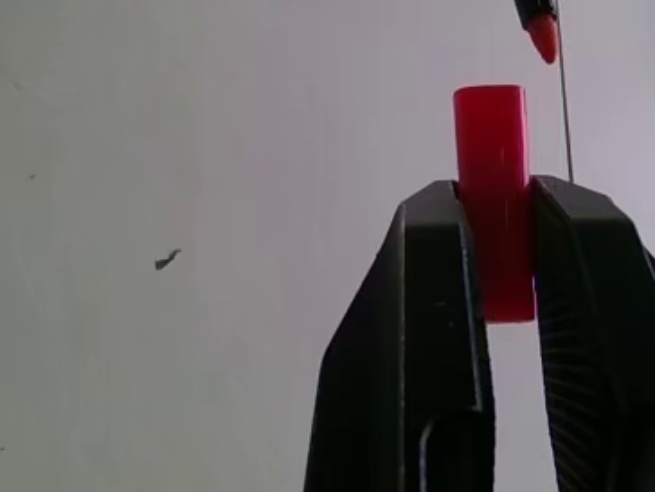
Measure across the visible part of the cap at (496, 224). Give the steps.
Physical span ≈ 3.4 cm
Edge pixels: (488, 86), (503, 323)
Apparent span = √((503 − 488)² + (323 − 86)²) = 237 px
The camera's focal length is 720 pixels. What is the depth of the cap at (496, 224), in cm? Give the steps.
Depth = focal length × physical span ÷ apparent span = 720 × 3.4 ÷ 237 = 10.3 cm
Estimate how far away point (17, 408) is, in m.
0.135
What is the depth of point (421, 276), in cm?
7.1
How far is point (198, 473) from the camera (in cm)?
15.8
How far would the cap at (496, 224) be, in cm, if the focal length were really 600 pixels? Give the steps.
Depth = focal length × physical span ÷ apparent span = 600 × 3.4 ÷ 237 = 8.6 cm
